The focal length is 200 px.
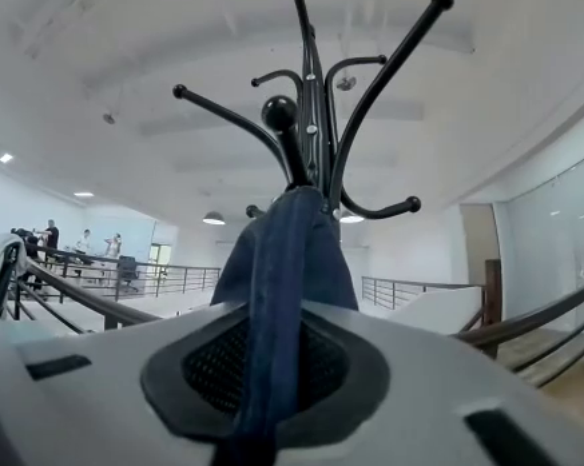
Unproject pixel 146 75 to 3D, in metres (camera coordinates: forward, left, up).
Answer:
(1.925, 2.126, 2.265)

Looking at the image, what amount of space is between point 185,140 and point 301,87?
4.414m

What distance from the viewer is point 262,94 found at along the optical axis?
8.673ft

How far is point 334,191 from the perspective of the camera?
0.744 feet

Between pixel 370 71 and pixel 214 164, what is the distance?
3.955 meters

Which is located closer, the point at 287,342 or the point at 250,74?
the point at 287,342

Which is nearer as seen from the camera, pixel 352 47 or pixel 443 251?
pixel 352 47

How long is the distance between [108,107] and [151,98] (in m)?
0.962

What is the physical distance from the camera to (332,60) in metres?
2.017

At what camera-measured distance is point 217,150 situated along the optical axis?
402.4cm

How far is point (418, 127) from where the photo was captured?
3181mm

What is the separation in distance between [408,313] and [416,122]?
320.2 centimetres

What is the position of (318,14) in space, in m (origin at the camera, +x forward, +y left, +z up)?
(1.402, -0.374, 2.306)

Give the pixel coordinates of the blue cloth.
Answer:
(281, 263)

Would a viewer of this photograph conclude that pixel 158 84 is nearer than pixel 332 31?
No

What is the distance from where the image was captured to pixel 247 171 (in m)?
4.902

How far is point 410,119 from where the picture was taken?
305.0cm

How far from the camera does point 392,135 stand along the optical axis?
345.0cm
